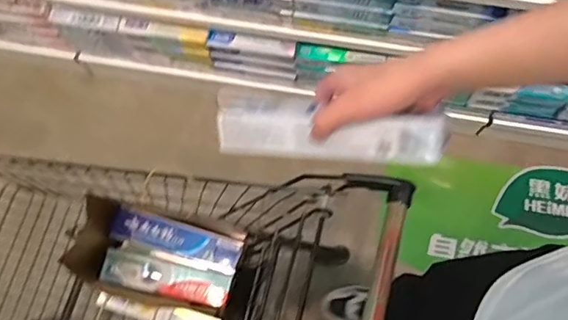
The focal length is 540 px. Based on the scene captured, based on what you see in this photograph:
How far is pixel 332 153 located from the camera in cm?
51.9

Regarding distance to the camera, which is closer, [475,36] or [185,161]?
[475,36]

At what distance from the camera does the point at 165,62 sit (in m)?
1.533

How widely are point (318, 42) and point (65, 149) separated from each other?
871 millimetres

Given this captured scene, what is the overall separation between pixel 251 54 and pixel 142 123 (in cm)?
50.3

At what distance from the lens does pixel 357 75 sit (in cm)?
49.4

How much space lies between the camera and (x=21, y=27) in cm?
154.7

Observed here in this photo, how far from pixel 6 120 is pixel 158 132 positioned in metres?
0.466

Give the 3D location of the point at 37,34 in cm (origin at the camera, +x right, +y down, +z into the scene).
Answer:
(-69.9, -35.5, 154.5)

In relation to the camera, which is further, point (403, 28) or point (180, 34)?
point (180, 34)

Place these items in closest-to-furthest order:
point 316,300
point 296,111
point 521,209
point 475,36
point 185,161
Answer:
1. point 475,36
2. point 296,111
3. point 316,300
4. point 521,209
5. point 185,161

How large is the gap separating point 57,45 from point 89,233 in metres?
0.905

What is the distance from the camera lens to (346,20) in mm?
1270

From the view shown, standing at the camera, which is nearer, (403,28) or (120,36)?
(403,28)

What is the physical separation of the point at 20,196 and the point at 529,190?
1.335 metres

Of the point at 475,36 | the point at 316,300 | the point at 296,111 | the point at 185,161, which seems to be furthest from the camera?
the point at 185,161

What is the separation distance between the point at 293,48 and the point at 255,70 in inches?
6.36

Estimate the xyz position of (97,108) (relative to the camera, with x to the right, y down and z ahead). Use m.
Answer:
(-0.590, -0.162, 1.722)

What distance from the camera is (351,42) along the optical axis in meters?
1.336

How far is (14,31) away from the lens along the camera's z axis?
1.581 m

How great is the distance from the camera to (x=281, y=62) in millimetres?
1447

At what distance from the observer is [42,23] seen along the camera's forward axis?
1.486m

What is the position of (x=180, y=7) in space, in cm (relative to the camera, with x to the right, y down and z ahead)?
(-25.3, -37.2, 131.8)
